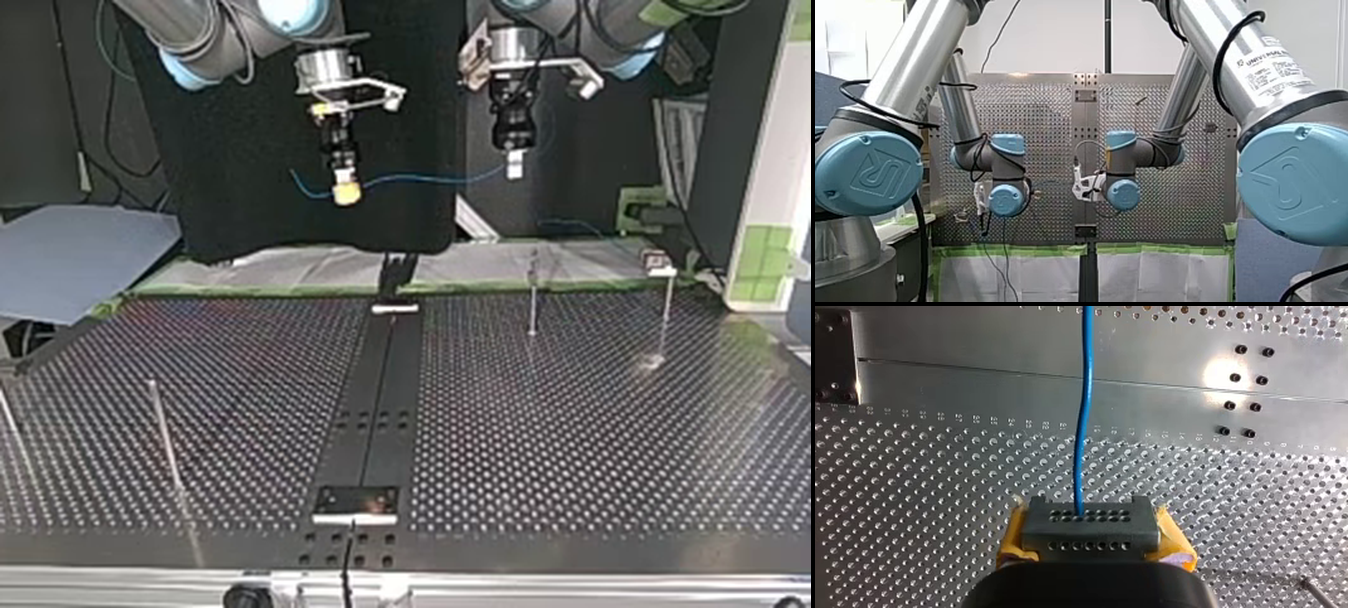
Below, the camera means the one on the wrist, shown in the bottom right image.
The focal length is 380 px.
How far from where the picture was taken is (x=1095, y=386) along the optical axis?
1.395ft

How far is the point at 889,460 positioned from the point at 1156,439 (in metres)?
0.32

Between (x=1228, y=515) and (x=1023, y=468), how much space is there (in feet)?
0.86

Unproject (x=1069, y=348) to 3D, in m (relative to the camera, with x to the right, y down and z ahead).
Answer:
(-0.015, -0.130, 0.412)

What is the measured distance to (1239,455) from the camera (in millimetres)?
452

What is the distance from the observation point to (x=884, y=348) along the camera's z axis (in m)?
0.41

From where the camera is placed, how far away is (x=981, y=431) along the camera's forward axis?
1.445 feet

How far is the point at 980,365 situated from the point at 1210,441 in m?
0.28

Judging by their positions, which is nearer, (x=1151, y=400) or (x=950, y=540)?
(x=1151, y=400)

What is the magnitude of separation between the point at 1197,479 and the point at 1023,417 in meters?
0.22

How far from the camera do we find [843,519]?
0.47 meters

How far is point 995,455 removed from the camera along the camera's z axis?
449 millimetres

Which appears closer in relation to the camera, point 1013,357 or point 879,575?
point 1013,357

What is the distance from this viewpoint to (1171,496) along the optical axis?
467 mm

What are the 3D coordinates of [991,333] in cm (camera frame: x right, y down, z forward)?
(-9.8, -14.4, 40.8)

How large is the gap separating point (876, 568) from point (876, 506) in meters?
0.09

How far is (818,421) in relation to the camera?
436 millimetres

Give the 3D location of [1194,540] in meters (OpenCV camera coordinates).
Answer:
(0.142, 0.093, 0.485)

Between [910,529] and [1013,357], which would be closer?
[1013,357]

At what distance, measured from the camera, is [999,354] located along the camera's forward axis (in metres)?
0.41

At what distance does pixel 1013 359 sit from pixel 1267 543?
38.7 centimetres
